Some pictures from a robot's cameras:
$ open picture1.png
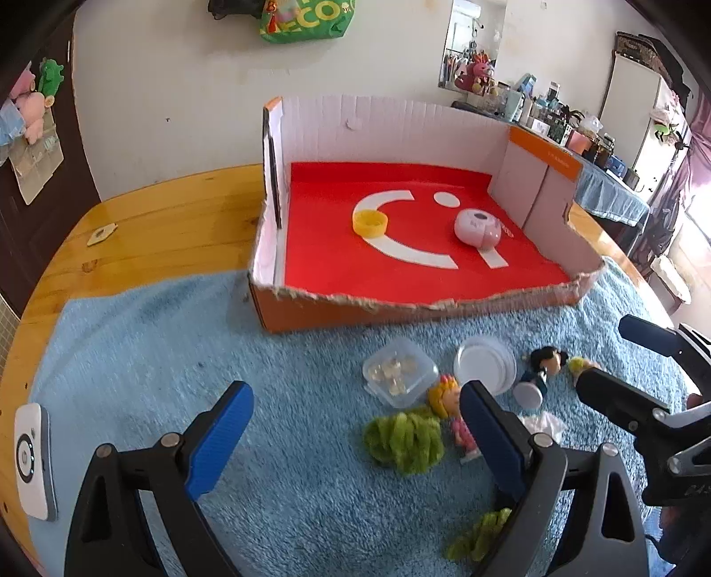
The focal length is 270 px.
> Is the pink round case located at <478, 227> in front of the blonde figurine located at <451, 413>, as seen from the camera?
No.
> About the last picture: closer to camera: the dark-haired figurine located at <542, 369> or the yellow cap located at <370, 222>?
The dark-haired figurine sits closer.
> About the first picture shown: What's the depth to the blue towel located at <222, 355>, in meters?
Roughly 0.151 meters.
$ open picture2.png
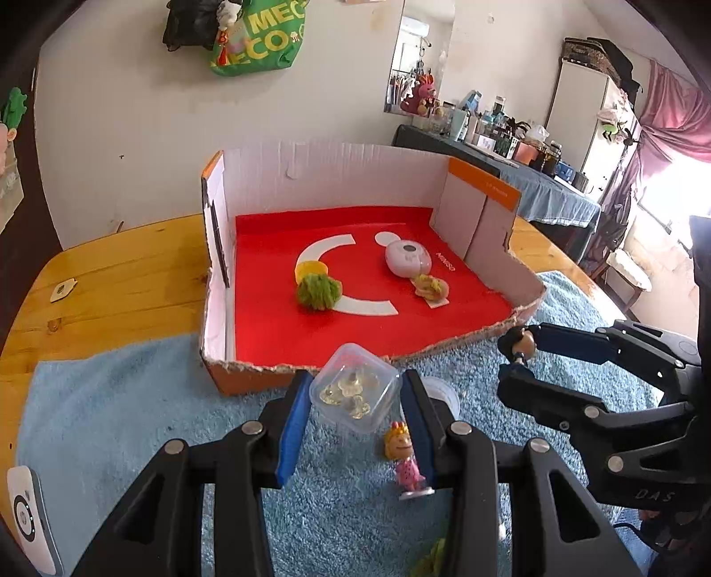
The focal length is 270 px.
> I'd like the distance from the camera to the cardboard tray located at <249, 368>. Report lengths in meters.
Around 0.133 meters.
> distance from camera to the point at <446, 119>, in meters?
0.985 meters.
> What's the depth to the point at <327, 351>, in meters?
Close to 0.196 meters.
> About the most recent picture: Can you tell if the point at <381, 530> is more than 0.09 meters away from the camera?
Yes.
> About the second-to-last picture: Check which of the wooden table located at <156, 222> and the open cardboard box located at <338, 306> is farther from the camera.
The wooden table is further away.
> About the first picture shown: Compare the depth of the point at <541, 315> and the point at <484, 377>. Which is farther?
The point at <541, 315> is further.
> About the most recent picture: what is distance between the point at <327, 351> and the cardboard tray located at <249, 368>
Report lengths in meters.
Somewhere around 0.072 meters.
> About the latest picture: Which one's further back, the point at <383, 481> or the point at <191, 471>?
The point at <383, 481> sits farther back.
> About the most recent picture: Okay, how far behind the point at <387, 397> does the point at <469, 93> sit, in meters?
Looks like 0.939 meters.
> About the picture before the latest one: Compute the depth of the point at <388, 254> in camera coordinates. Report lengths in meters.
The point at <388, 254> sits about 0.215 meters away.
